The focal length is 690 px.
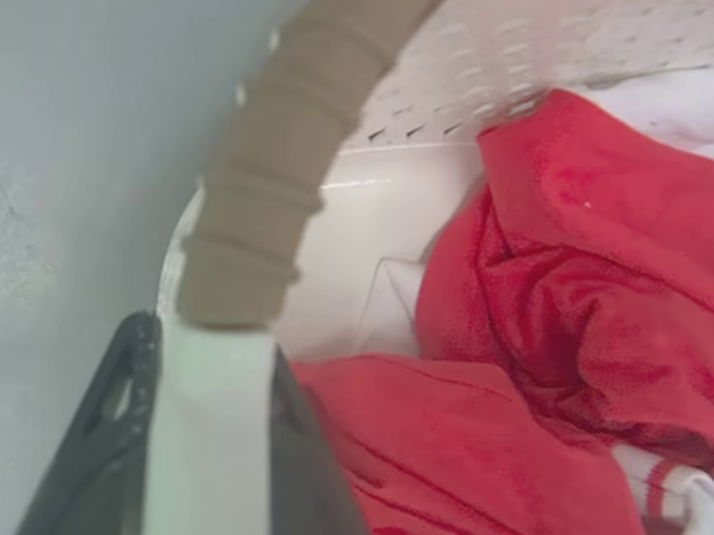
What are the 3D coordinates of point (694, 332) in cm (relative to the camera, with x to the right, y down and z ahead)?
(8.9, 1.8, 20.4)

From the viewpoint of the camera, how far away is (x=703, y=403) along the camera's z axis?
20.0 cm

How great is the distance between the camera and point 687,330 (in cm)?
20.4

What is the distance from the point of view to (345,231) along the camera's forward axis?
248 millimetres

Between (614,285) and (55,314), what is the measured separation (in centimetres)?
17.7

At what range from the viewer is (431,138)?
0.246 metres

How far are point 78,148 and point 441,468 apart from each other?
0.515ft

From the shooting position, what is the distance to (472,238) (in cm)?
25.0

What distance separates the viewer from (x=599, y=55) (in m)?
0.196

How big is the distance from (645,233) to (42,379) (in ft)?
0.644

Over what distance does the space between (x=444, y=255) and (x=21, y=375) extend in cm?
15.4

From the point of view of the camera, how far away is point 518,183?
227mm

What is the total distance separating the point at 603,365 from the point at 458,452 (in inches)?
1.81

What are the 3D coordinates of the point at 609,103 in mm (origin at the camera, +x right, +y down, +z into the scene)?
(70, -46, 213)

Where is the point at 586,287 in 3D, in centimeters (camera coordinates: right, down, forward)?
(6.5, 0.6, 21.6)

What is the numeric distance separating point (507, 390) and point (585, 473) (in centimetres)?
2.8

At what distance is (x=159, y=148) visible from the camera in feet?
0.782

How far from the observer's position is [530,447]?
0.199 meters
